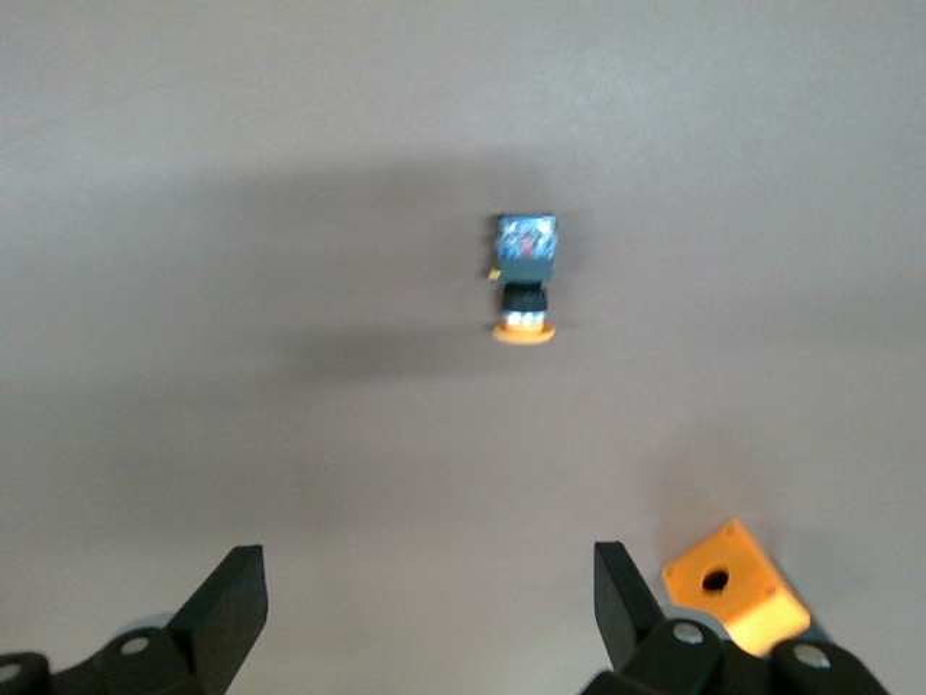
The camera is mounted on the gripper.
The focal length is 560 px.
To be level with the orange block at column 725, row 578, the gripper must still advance 8.6 inches.
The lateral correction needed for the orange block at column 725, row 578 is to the right.
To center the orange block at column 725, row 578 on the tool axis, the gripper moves 7.8 inches to the right and 5.1 inches down.
